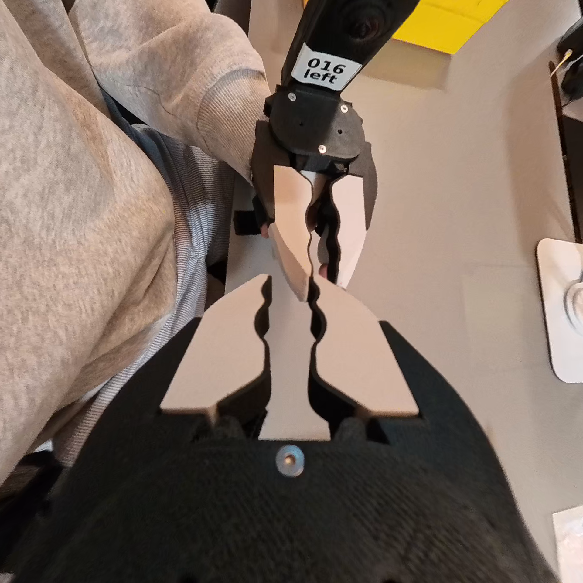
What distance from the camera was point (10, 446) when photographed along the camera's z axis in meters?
0.111

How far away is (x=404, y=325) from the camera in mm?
311

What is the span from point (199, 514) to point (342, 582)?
0.082ft

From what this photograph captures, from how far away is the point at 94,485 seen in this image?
1.95 inches

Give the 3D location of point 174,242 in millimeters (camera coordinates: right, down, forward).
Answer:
(-140, -59, 293)

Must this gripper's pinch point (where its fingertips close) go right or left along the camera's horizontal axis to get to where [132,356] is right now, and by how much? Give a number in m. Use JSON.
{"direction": "left", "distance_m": 0.162}

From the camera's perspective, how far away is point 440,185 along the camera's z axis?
361 millimetres

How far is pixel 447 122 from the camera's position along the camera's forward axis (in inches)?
15.08

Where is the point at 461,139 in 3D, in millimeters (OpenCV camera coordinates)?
(269, -240, 386)

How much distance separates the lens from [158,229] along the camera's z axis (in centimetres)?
21.9

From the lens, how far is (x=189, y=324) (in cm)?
9.3

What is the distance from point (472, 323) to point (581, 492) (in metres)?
0.287

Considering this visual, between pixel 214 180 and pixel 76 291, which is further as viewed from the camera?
pixel 214 180

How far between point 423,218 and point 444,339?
16.9 cm

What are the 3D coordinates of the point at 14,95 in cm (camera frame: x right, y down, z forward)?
(-14.4, -10.2, 12.7)

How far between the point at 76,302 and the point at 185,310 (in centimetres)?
17.2

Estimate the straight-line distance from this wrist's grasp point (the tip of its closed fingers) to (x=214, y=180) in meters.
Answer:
0.267

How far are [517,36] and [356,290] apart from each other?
62.0 centimetres

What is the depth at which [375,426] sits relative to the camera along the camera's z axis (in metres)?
0.063

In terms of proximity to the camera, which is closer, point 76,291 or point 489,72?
point 76,291

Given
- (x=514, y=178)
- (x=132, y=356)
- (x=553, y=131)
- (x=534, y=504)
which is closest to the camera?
(x=132, y=356)

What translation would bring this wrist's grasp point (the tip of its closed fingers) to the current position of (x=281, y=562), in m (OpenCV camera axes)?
(-0.001, 0.050, -0.107)

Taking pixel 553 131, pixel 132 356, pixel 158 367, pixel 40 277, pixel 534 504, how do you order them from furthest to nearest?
pixel 553 131, pixel 534 504, pixel 132 356, pixel 40 277, pixel 158 367

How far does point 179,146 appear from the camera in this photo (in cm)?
32.9

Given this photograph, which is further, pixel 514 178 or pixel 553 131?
pixel 553 131

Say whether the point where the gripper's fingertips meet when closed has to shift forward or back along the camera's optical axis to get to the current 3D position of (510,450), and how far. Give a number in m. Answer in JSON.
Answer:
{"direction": "forward", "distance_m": 0.179}

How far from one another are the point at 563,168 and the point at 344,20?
57.6 cm
